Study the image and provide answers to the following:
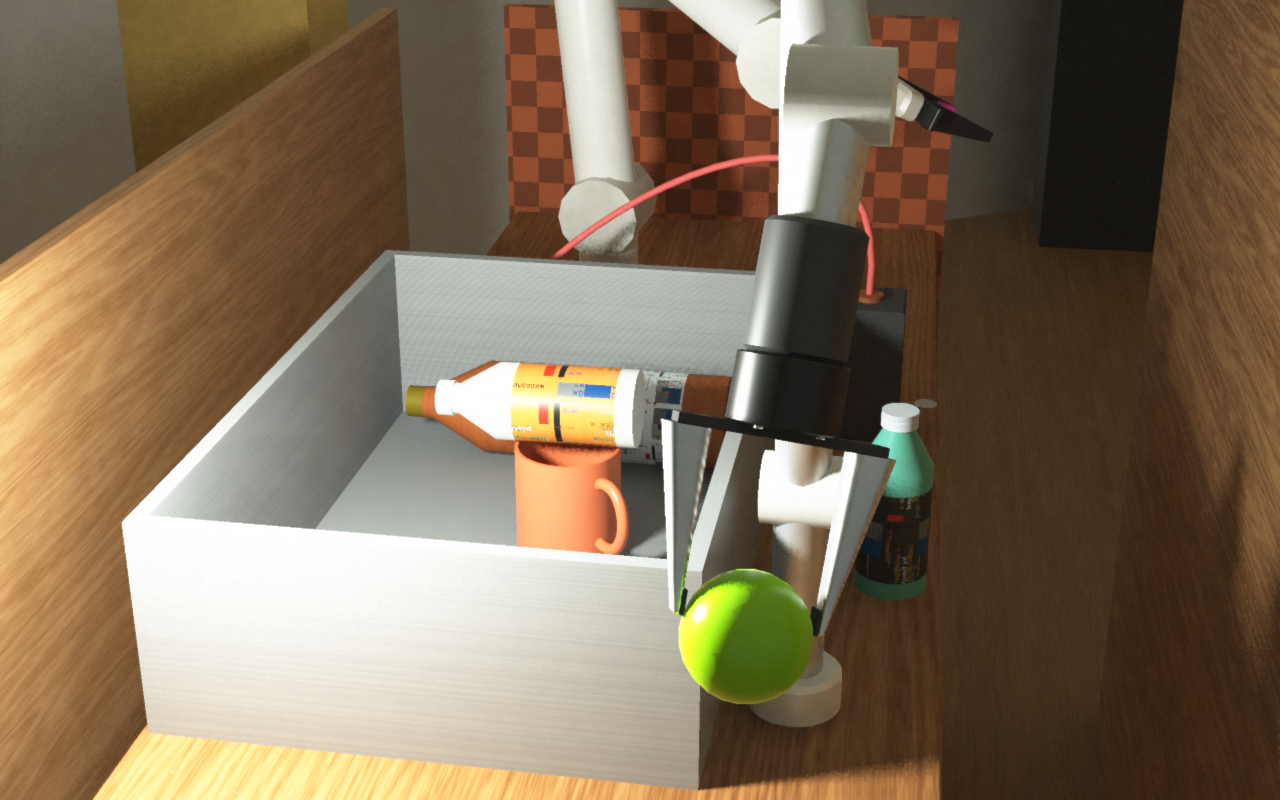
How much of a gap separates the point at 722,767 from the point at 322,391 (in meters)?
0.54

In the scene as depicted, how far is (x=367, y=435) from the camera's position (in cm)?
170.0

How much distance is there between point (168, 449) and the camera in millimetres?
1711

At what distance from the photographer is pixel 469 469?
168.3 centimetres

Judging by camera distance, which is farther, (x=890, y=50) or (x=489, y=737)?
(x=489, y=737)

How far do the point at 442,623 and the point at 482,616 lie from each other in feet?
0.10

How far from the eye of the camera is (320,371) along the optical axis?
155.5cm

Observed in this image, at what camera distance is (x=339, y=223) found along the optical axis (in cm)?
219.5

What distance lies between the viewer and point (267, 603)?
122.1 cm

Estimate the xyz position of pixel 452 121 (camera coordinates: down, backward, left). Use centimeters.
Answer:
(-65.7, -419.7, 44.2)

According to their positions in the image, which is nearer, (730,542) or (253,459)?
(730,542)

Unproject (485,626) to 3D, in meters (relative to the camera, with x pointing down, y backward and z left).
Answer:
(0.152, -1.197, 0.104)

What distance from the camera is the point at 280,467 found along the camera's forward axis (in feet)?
4.84

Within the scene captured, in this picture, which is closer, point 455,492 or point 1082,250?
point 455,492

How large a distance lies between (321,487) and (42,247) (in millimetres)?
315

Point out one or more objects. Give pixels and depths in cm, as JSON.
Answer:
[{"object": "bottle", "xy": [899, 513], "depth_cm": 143.0}]

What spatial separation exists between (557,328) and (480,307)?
0.08 meters

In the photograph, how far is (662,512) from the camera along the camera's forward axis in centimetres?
160.1
